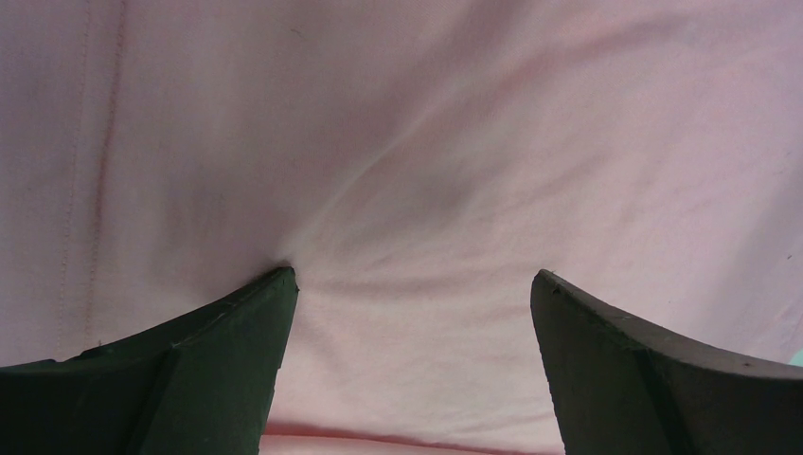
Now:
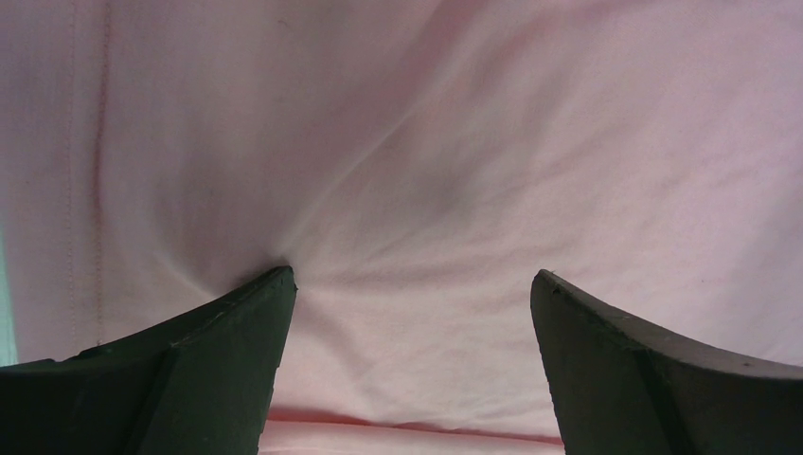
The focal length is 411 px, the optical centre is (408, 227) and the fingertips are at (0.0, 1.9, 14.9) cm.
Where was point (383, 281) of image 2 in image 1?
[379, 291]
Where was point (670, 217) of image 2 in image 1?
[648, 240]
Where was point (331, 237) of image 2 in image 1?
[333, 245]
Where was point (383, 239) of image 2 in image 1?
[382, 249]
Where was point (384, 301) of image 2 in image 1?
[378, 312]
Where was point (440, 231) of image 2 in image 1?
[433, 246]
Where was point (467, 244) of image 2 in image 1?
[461, 258]
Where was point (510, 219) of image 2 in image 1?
[503, 236]
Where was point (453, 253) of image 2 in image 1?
[447, 266]
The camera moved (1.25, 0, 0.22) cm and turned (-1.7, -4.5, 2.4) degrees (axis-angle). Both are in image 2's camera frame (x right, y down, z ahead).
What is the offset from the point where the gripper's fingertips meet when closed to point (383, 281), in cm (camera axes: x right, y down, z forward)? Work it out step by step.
In image 1: (379, 291)
Lens distortion: small
With the camera's turn undone = (379, 291) rotated by (1.7, 4.5, -2.4) degrees = (414, 279)
Shift in x = 414 - 383 = 31 px
Pixels from centre = 414 - 408 = 6 px
Depth = (focal length × move right - pixels from centre × move ahead) / shift = (411 × 1.25 - 6 × 0.22) / 31 = (513.75 - 1.32) / 31 = 512.43 / 31 = 16.5 cm
Right of the camera = (x - centre x) × depth / focal length = (383 - 408) × 16.5 / 411 = -1.0 cm
Down from the camera = (y - centre y) × depth / focal length = (281 - 227) × 16.5 / 411 = 2.2 cm
From the fingertips = (right, down, depth) - fingertips = (-1.0, 2.2, 16.5) - (0.0, 1.9, 14.9) = (-1.0, 0.3, 1.6) cm
Would the fingertips close on that exact spot? maybe
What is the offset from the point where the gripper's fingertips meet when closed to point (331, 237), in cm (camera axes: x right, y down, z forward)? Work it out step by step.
In image 1: (333, 245)
Lens distortion: small
With the camera's turn undone = (333, 245) rotated by (1.7, 4.5, -2.4) degrees = (367, 235)
Shift in x = 367 - 331 = 36 px
Pixels from centre = 367 - 408 = -41 px
Depth = (focal length × move right - pixels from centre × move ahead) / shift = (411 × 1.25 - (-41) × 0.22) / 36 = (513.75 - (-9.02)) / 36 = 522.77 / 36 = 14.5 cm
Right of the camera = (x - centre x) × depth / focal length = (331 - 408) × 14.5 / 411 = -2.7 cm
Down from the camera = (y - centre y) × depth / focal length = (237 - 227) × 14.5 / 411 = 0.4 cm
From the fingertips = (right, down, depth) - fingertips = (-2.7, 0.4, 14.5) - (0.0, 1.9, 14.9) = (-2.7, -1.5, -0.4) cm
Would the fingertips close on that exact spot? maybe
